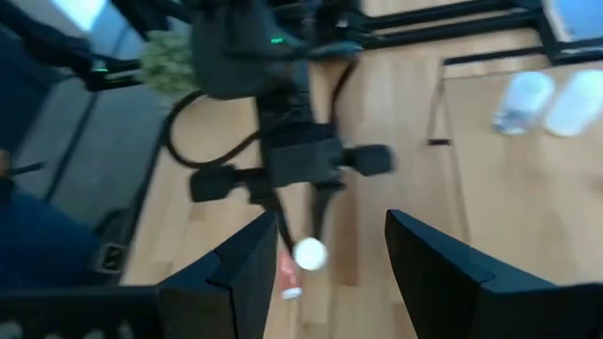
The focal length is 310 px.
Q: What lateral direction should the gripper take to approach the bottle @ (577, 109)?
A: right
Q: Would the white cap @ (311, 253) be too far for the gripper if its fingertips can move just 100 millimetres? Return a boolean.
A: true
Q: Which way in the image, up or down, should the robot move the bottle to put it at the white cap @ (311, 253)?
A: down
